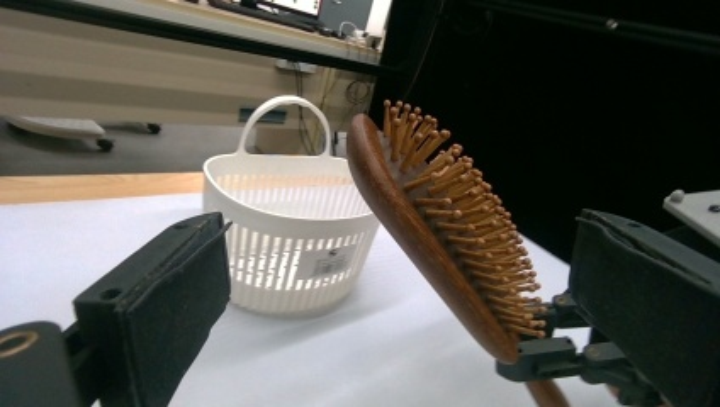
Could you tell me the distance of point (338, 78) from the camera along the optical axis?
1660 mm

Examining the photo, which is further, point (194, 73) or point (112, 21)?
point (194, 73)

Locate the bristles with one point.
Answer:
(459,211)

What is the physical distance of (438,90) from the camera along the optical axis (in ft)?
5.066

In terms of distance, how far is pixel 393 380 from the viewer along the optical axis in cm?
28.2

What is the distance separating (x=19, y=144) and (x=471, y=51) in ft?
6.225

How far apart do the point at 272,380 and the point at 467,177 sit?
0.202 metres

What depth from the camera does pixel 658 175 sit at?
3.376 ft

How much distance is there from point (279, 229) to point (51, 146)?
1851 millimetres

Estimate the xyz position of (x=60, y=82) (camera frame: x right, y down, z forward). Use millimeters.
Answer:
(-922, -373, 1121)

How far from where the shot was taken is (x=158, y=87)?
1281mm

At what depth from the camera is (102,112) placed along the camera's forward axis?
122.9 cm

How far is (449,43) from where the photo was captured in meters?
1.451

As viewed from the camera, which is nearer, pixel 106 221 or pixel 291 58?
pixel 106 221

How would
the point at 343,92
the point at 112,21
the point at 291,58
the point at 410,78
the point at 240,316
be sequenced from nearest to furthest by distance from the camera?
the point at 240,316
the point at 112,21
the point at 291,58
the point at 410,78
the point at 343,92

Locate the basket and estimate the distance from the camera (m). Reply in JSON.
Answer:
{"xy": [286, 124], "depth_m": 1.647}

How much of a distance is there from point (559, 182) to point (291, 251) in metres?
1.235

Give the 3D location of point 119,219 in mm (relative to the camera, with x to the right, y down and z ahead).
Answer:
(-237, 16, 360)

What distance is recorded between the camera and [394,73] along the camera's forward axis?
4.716 ft
